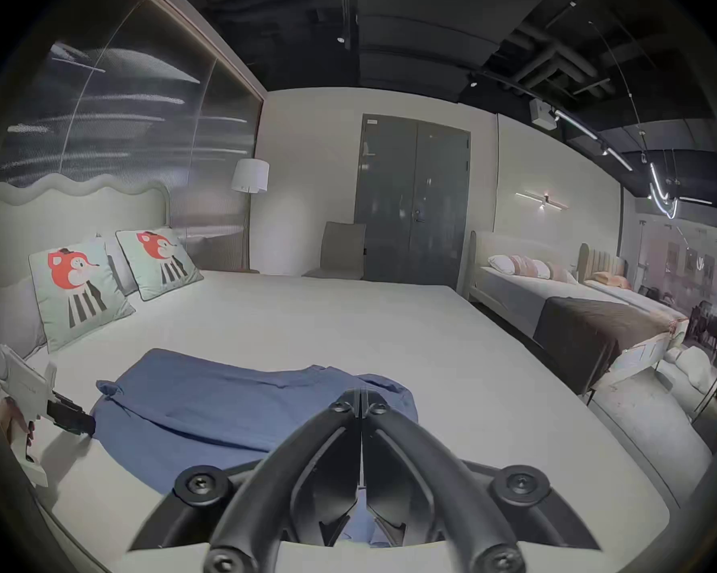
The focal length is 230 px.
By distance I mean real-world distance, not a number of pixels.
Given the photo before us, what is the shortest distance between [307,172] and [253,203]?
0.806 meters

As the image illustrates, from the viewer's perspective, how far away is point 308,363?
1.606 feet

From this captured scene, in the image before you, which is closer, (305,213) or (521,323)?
(521,323)

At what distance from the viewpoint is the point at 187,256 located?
1.032 m

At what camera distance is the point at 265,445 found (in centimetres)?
26.2

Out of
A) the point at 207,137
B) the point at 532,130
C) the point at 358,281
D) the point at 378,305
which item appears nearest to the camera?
the point at 378,305

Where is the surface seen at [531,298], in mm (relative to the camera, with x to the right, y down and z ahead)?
(1421, 93, 1535)

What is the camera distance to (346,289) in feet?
3.626

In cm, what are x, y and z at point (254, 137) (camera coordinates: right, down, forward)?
(-137.7, -196.6, 240.6)

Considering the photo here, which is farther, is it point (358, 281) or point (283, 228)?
point (283, 228)

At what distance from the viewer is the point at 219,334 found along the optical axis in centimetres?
56.7

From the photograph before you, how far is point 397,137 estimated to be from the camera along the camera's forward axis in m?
2.460

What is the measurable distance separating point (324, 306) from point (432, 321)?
40.6 cm

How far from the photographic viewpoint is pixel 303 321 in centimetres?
71.5

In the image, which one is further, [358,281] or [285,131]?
[285,131]

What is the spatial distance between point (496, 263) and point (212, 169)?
10.660 feet

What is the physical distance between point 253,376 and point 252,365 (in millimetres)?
47

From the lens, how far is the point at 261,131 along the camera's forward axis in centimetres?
244.0

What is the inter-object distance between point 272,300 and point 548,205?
3844 mm

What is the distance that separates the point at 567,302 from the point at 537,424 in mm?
1466

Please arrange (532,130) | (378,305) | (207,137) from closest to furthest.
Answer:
(378,305)
(207,137)
(532,130)

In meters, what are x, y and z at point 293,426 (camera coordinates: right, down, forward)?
(-0.105, 0.219, 0.308)

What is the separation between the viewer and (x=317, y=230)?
275.4 cm
